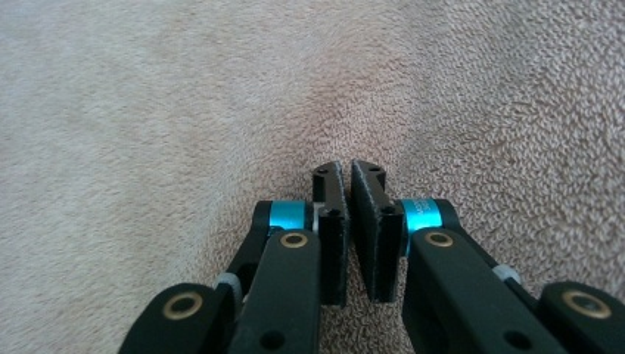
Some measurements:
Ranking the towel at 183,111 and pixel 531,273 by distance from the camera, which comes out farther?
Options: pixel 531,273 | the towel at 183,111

the towel at 183,111

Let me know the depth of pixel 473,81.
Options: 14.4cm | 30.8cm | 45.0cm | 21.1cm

14.4cm

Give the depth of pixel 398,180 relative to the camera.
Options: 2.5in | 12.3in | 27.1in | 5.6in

5.6in

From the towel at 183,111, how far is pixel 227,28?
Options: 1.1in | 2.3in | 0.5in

2.3in

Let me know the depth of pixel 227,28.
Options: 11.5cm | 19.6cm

19.6cm

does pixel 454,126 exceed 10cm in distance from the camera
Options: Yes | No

Yes

